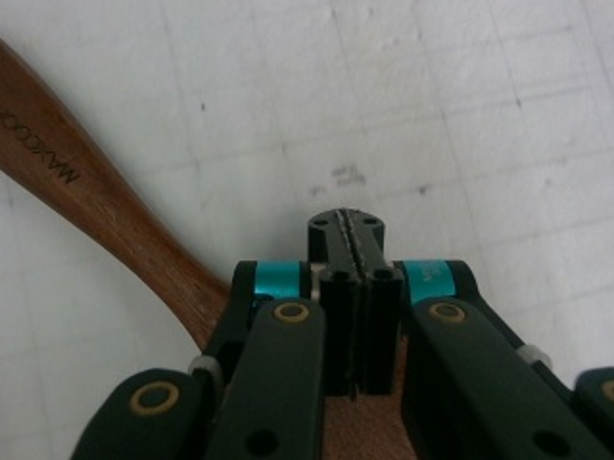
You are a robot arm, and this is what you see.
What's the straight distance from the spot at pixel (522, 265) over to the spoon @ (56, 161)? 0.120 meters
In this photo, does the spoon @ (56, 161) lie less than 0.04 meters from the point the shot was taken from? nope
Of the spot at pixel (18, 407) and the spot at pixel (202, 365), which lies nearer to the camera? the spot at pixel (202, 365)
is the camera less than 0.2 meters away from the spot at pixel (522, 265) yep
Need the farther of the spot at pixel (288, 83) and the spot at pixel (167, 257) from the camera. the spot at pixel (288, 83)
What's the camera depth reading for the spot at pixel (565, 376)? 0.115 meters
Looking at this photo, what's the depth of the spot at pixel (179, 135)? 0.112 meters
